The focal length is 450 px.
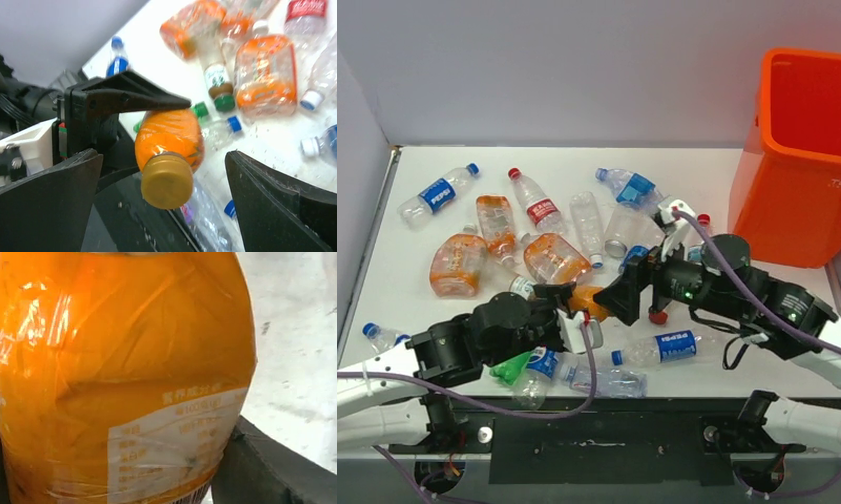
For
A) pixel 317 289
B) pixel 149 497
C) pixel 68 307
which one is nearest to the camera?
pixel 68 307

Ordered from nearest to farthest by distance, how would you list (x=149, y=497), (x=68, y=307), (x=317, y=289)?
(x=68, y=307)
(x=149, y=497)
(x=317, y=289)

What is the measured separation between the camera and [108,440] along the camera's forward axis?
8.8cm

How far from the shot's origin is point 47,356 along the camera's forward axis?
7.7cm

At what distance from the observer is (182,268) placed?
8.1 cm

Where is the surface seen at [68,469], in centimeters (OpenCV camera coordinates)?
(-2.1, 1.9, 9.3)

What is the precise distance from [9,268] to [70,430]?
0.03m

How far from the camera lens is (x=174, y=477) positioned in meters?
0.10

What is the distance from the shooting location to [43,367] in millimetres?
78

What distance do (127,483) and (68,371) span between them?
0.106 feet

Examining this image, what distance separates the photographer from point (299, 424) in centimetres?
33.7

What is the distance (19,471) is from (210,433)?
0.04 m

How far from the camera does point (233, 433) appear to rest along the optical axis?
11.1 centimetres

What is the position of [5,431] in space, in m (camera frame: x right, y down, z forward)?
(-0.035, 0.012, 0.094)

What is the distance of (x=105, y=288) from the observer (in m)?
0.08

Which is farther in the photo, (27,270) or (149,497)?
(149,497)

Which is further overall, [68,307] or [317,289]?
[317,289]

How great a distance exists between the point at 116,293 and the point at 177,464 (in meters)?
0.04

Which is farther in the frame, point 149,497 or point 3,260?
point 149,497

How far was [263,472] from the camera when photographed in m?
0.09

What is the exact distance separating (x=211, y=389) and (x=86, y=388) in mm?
26

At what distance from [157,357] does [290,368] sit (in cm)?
28.2

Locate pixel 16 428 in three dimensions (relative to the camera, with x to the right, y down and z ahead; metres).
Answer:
(-0.031, 0.010, 0.090)
